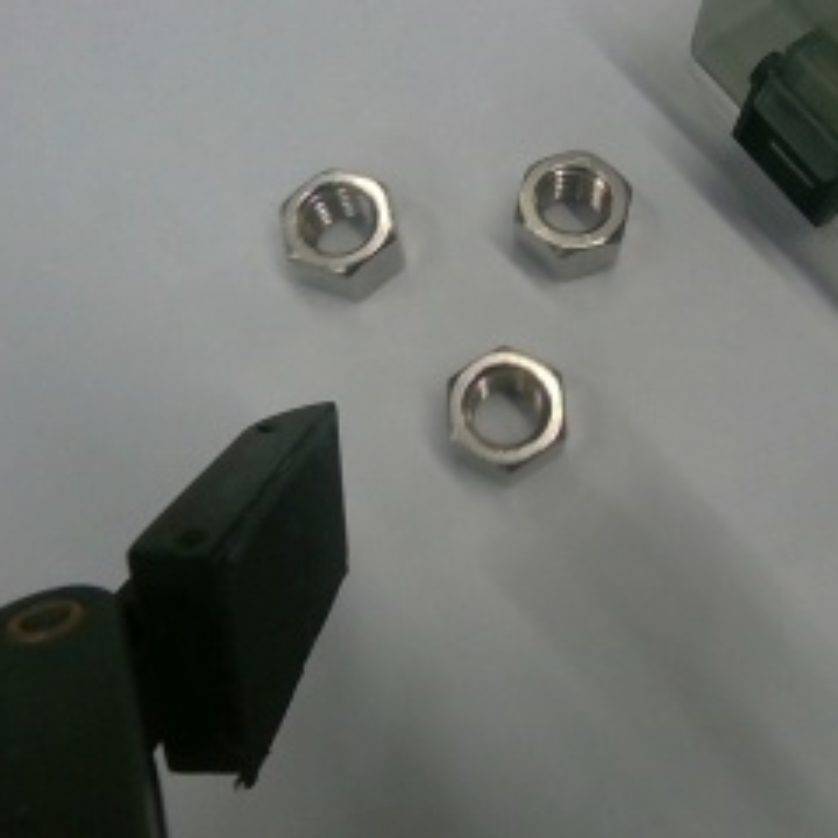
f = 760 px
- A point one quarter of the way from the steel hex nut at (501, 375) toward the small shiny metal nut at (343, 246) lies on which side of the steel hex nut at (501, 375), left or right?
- Left
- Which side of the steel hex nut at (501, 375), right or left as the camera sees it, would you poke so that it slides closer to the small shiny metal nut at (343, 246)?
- Right
